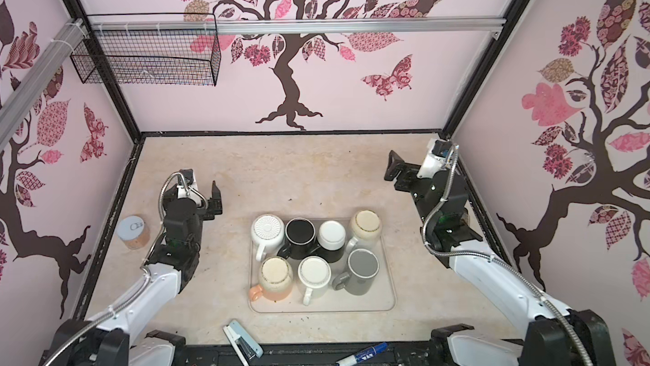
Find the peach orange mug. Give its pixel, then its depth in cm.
(276, 273), 80.1 cm
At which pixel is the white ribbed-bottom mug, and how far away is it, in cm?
(268, 231), 88.0 cm
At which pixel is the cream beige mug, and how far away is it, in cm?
(365, 225), 88.9 cm
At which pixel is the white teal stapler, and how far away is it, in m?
(247, 348), 0.761 m
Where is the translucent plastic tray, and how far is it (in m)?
(380, 296), 0.855 m
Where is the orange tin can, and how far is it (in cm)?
(132, 230), 91.9 cm
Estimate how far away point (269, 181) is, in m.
1.10
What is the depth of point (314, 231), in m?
0.87
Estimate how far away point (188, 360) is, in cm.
75.4
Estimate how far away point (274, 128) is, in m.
1.25
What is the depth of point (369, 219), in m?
0.90
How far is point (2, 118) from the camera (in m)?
0.65
